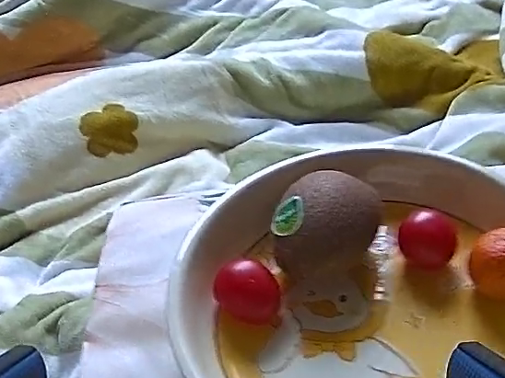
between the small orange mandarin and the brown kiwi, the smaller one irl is the small orange mandarin.
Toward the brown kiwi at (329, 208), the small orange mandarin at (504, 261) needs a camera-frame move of 0.080 m left, 0.024 m up and 0.020 m forward.
